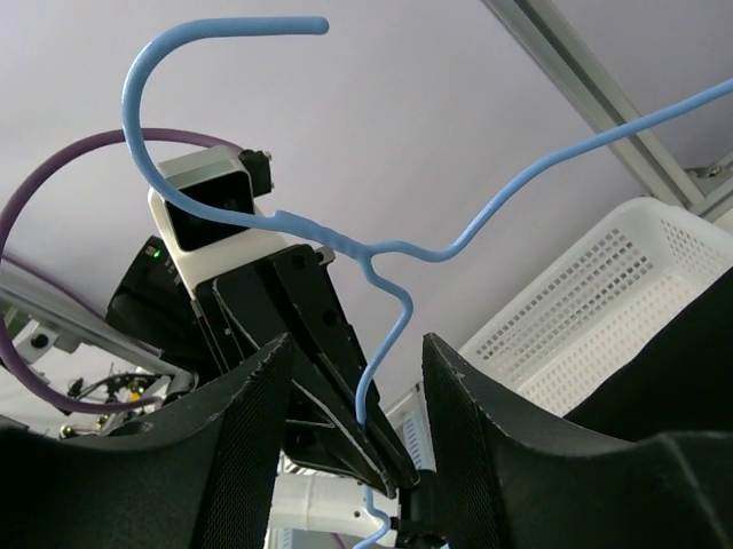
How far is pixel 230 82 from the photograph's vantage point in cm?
55.1

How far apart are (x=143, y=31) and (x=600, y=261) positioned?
62.8 centimetres

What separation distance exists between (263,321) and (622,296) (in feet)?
1.82

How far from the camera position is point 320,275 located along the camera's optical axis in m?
0.22

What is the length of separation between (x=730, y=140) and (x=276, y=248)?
0.69m

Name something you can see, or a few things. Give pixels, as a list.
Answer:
- blue hanger (230, 26)

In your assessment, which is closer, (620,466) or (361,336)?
(620,466)

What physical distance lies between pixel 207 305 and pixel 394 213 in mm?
469

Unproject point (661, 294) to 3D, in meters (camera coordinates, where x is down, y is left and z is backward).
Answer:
(0.021, -0.376, -0.566)

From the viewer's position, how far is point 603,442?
2.67 inches

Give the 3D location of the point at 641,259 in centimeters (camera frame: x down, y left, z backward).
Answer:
(-2.5, -35.9, -58.0)

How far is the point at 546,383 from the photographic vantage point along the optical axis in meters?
0.63

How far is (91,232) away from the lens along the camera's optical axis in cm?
64.5

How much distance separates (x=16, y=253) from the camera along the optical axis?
65.3cm

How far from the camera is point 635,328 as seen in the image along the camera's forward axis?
1.870 feet

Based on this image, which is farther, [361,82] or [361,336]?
[361,336]

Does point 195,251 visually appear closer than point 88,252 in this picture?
Yes

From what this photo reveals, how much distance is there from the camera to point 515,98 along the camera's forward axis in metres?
0.58
